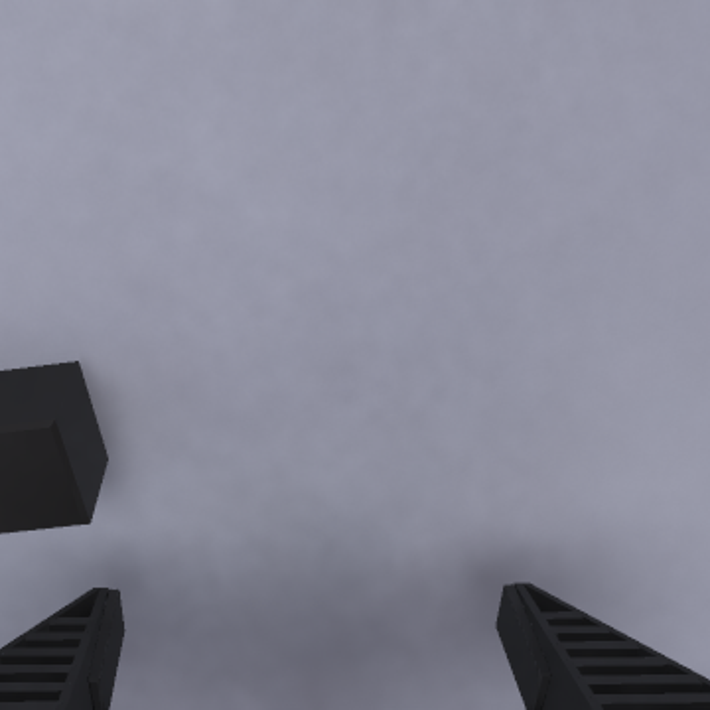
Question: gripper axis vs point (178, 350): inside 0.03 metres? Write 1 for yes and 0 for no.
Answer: 0

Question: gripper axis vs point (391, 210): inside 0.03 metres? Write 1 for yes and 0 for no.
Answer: 0

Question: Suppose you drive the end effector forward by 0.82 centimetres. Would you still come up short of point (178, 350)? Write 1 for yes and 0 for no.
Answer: 1

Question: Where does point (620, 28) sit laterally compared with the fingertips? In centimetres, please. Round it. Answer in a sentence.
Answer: The sideways correction needed to align the end effector with point (620, 28) is 5 centimetres to the right.

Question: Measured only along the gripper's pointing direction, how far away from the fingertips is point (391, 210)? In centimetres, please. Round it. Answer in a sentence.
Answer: The forward distance from the fingertips along the approach axis to point (391, 210) is 2 centimetres.

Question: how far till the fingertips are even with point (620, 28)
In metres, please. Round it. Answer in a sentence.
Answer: Projected onto the approach axis, the distance from the fingertips to point (620, 28) comes to 0.02 metres.

